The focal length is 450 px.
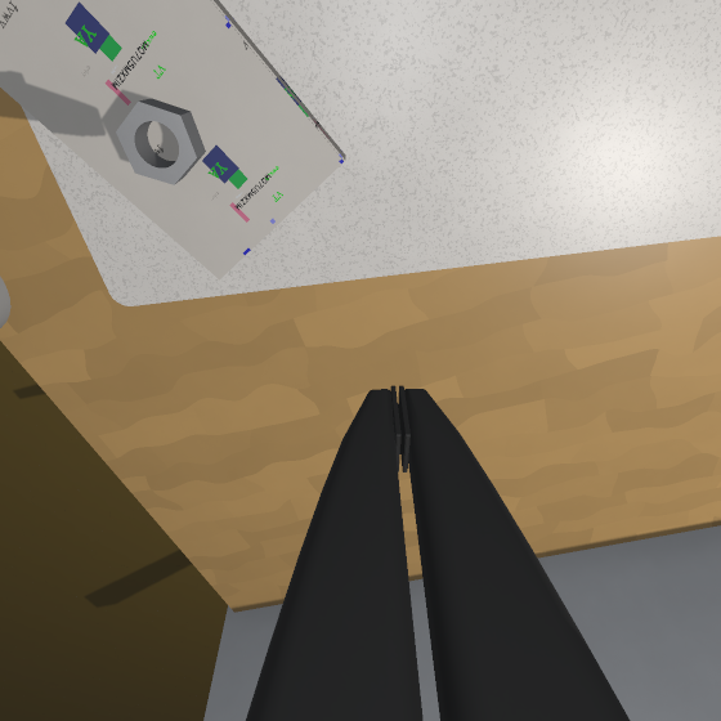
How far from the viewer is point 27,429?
1.37 m

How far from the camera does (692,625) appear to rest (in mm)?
468

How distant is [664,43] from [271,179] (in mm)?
249

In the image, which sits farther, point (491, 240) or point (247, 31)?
point (491, 240)

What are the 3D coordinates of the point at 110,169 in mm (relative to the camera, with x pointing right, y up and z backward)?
(-156, 119, -283)

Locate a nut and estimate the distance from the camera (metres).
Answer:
[143,148], 0.266 metres

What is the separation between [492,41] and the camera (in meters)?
0.27

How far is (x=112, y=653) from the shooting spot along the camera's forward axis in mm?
2178

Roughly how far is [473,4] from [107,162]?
23.5 cm

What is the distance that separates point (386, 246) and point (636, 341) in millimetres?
233

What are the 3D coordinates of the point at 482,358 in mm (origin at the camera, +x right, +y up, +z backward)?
(106, 2, -394)

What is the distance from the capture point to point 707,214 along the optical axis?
0.33 m

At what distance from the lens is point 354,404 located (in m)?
0.42

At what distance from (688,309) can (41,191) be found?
19.45 inches

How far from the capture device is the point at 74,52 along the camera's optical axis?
0.25 m

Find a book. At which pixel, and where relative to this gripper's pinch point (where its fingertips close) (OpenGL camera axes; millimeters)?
(183, 68), offset (-109, 175, -134)

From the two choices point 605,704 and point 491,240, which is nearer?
point 605,704

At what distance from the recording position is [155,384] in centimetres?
40.0

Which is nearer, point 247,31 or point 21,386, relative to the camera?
point 247,31
